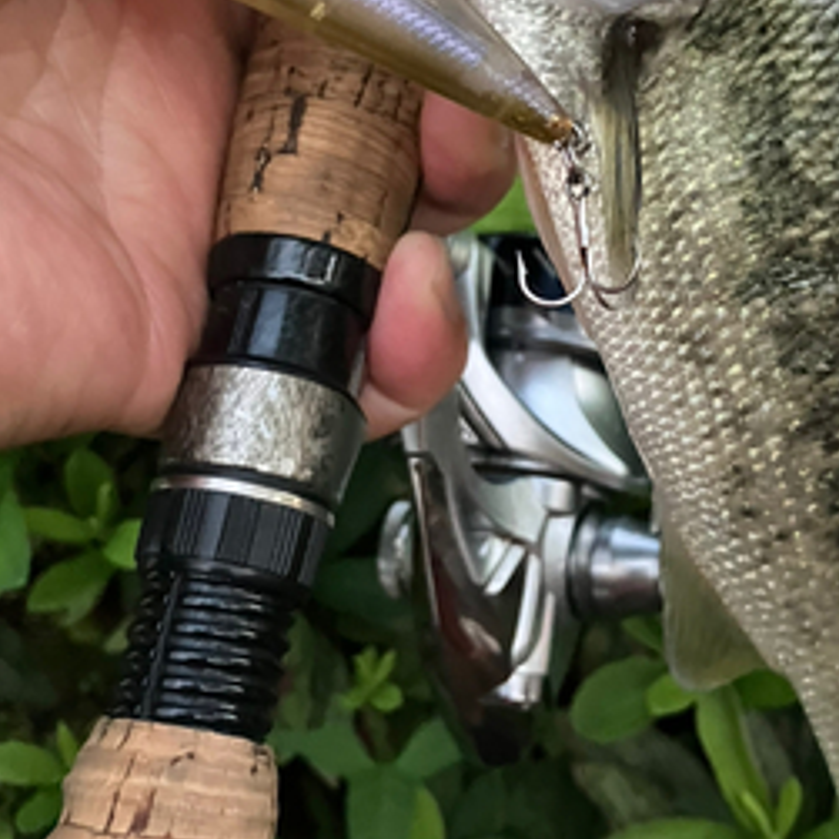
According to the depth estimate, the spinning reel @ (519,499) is 0.25 m from the camera.
